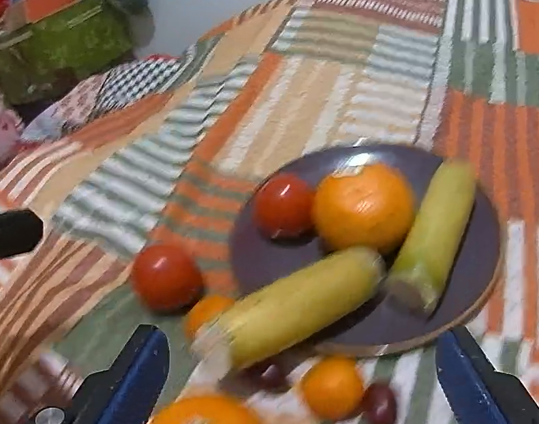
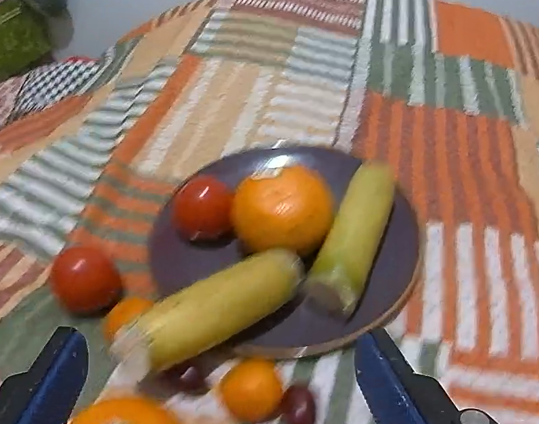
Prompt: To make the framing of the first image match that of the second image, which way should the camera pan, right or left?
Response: Right

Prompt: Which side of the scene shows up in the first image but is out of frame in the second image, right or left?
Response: Left

